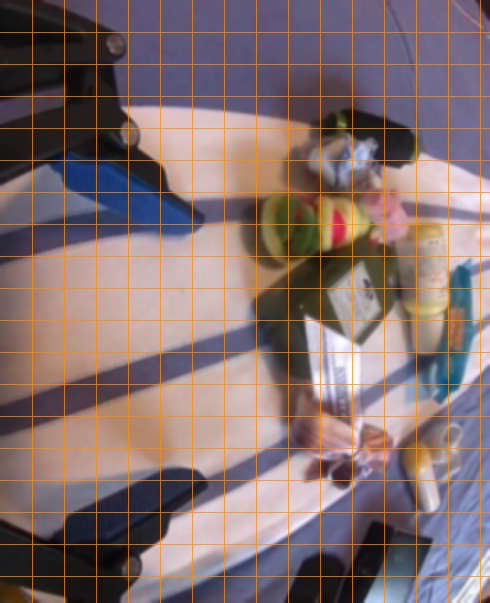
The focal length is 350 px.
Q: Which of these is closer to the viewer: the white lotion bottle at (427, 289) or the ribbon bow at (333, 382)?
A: ribbon bow
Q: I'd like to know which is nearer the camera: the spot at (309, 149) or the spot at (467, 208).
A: spot at (309, 149)
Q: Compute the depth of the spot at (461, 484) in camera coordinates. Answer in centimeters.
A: 26.9
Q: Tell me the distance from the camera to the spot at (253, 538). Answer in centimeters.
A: 13.4
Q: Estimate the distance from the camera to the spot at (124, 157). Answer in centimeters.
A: 8.0
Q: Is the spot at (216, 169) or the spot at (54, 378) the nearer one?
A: spot at (54, 378)
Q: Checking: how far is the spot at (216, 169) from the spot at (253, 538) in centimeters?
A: 16.4
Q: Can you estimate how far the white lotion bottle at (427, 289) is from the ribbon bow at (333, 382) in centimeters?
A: 9.7
